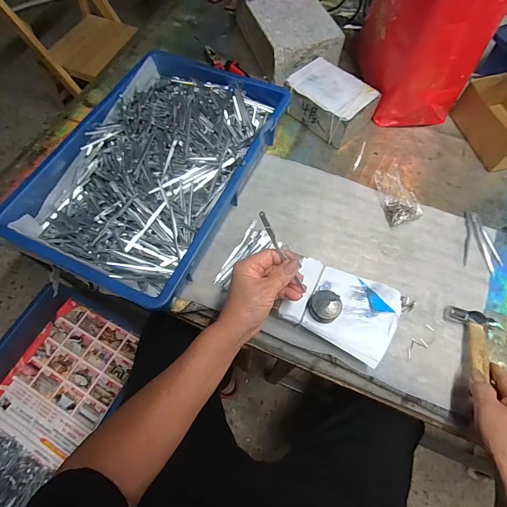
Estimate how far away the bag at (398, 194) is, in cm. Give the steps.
Endpoints: (381, 164), (408, 222)
Actual span ≈ 10.6 cm
Apparent span = √((408 − 381)² + (222 − 164)²) = 64 px
Focal length ≈ 310 px
Distance from the camera = focal length × actual span / apparent span = 310 × 10.6 / 64 = 51.3 cm
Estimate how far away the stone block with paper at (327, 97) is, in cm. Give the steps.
Endpoints: (291, 74), (362, 128)
Actual span ≈ 16.7 cm
Apparent span = √((362 − 291)² + (128 − 74)²) = 89 px
Distance from the camera = focal length × actual span / apparent span = 310 × 16.7 / 89 = 58.2 cm
